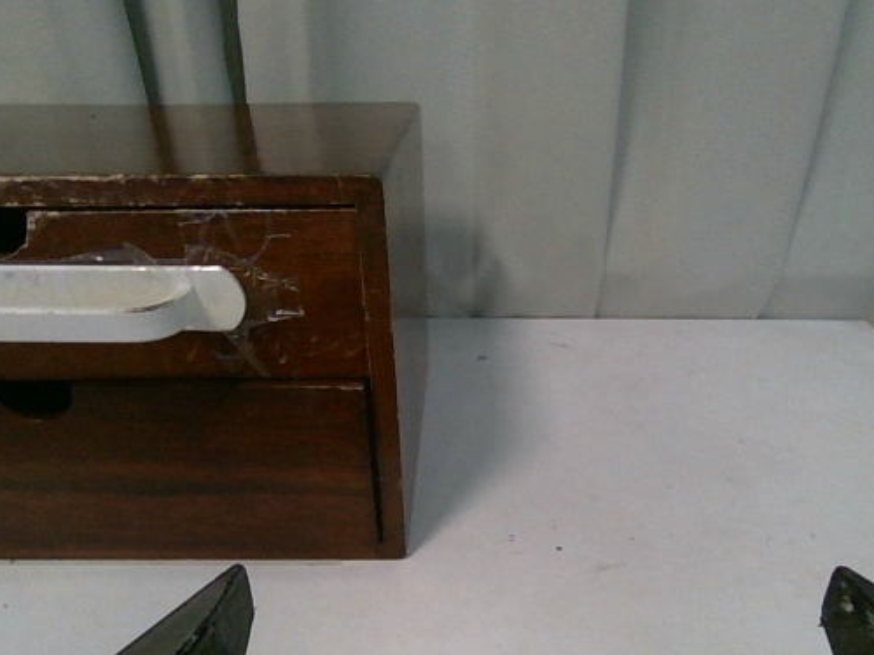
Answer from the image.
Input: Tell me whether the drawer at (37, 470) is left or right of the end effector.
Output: left
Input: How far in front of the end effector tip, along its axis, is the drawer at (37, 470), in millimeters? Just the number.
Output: 219
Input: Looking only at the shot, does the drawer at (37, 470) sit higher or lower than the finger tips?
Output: higher
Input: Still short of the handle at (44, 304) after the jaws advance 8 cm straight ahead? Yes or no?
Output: yes
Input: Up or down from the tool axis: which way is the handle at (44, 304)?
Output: down
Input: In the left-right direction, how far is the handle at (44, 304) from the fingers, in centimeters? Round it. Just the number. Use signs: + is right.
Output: -18
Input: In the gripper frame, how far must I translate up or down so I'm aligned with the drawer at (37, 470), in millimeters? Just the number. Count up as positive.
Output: -127
